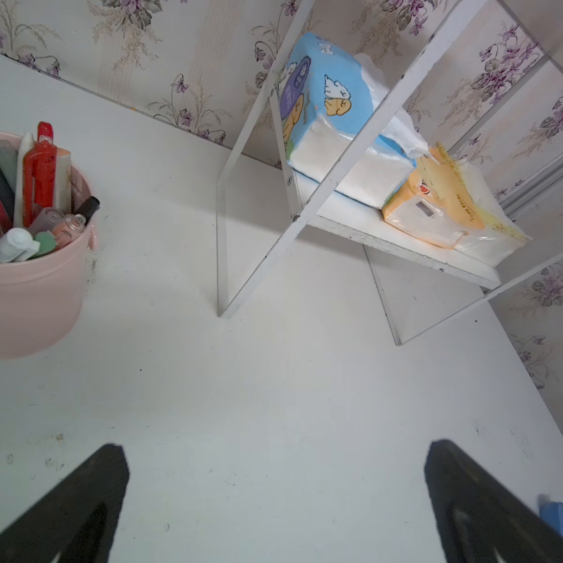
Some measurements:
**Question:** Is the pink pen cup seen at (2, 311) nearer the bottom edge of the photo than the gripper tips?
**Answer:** No.

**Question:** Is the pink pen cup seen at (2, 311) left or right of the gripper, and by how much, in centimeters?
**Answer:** To line the gripper up with the pink pen cup seen at (2, 311), it needs to move 16 centimeters to the left.

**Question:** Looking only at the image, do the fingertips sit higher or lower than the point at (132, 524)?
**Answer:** The fingertips are higher in the image.

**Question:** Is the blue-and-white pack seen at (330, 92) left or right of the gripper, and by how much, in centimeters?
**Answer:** To line the gripper up with the blue-and-white pack seen at (330, 92), it needs to move 4 centimeters to the right.

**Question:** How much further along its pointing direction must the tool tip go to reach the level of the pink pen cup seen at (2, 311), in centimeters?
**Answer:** Only counting the approach direction, the pink pen cup seen at (2, 311) is forward of the fingertip plane by 9 centimeters.

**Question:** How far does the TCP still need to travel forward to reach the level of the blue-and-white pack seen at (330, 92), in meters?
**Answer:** The gripper's remaining advance to be level with the blue-and-white pack seen at (330, 92) is 0.21 meters.

